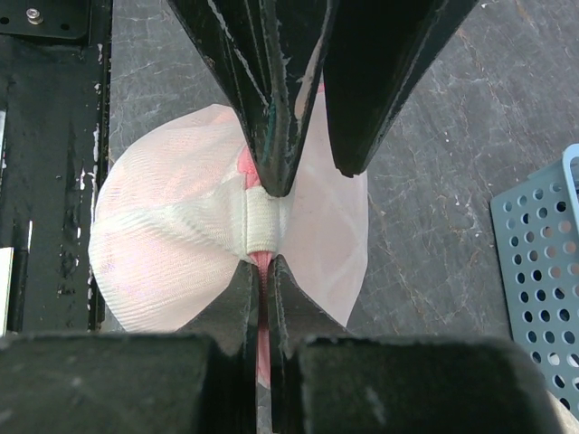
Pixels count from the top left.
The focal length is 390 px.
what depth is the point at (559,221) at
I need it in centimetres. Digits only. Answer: 28
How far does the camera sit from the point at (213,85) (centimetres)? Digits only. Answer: 31
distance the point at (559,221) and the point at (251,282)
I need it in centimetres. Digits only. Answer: 27
